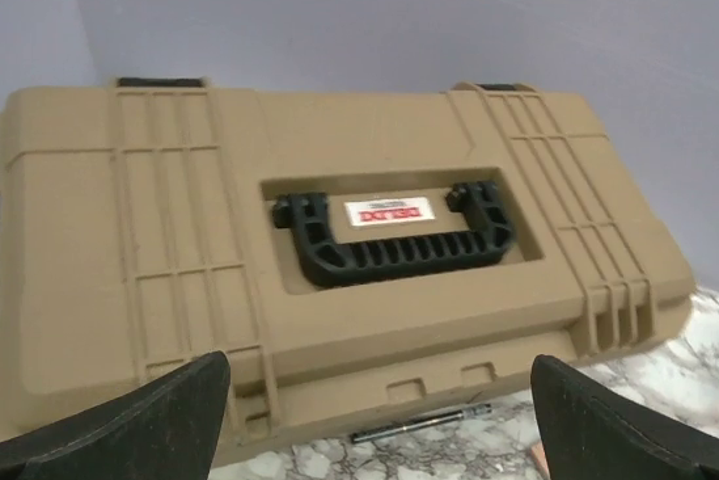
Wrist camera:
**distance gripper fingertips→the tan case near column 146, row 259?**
That's about 168 millimeters.

